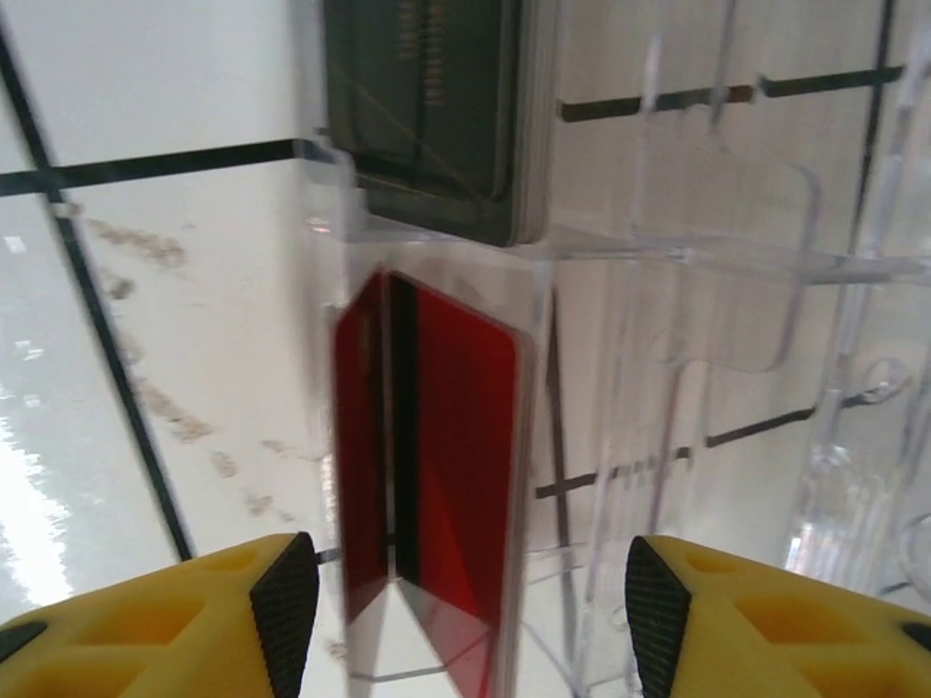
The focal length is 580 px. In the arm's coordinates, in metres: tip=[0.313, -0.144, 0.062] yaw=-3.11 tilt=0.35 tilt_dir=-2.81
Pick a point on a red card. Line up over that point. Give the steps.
Red card: pixel (438, 466)
Going straight down, the gripper lands at: (422, 466)
Error right in the image: about 0.003 m
Error up in the image: about 0.001 m
Image right, in the arm's axes = (cos(yaw), sin(yaw)) = (cos(-3.11), sin(-3.11)) = (-1.000, -0.032)
Image up, in the arm's axes = (-sin(yaw), cos(yaw)) = (0.032, -1.000)
Move = error right * image right + error up * image up = 0.003 * (-1.000, -0.032) + 0.001 * (0.032, -1.000) = (-0.003, -0.001) m
New position = tip + move = (0.313, -0.144) + (-0.003, -0.001) = (0.310, -0.145) m
Distance to move = sqrt((-0.003)^2 + (-0.001)^2) = 0.003 m
Lined up already (within 0.02 m)? 0.003 < 0.02, so yes
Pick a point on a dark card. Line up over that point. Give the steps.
Dark card: pixel (429, 102)
Going straight down, the gripper lands at: (422, 466)
Error right in the image: about -0.001 m
Error up in the image: about 0.070 m
Image right, in the arm's axes = (cos(yaw), sin(yaw)) = (cos(-3.11), sin(-3.11)) = (-1.000, -0.032)
Image up, in the arm's axes = (-sin(yaw), cos(yaw)) = (0.032, -1.000)
Move = error right * image right + error up * image up = -0.001 * (-1.000, -0.032) + 0.070 * (0.032, -1.000) = (0.003, -0.070) m
New position = tip + move = (0.313, -0.144) + (0.003, -0.070) = (0.316, -0.214) m
Distance to move = sqrt(0.003^2 + (-0.070)^2) = 0.070 m
Lined up already (within 0.02 m)? 0.070 >= 0.02, so no
